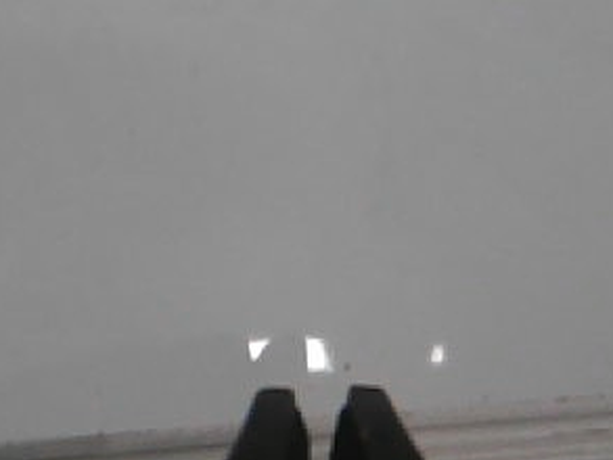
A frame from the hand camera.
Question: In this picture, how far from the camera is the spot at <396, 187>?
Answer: Roughly 159 millimeters.

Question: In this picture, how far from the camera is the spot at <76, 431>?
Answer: Roughly 153 millimeters.

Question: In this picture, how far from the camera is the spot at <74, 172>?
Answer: Roughly 153 millimeters.

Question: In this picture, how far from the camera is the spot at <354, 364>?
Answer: Roughly 158 millimeters.

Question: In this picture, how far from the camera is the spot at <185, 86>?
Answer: Roughly 155 millimeters.

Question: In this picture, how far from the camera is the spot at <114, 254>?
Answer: Roughly 153 millimeters.

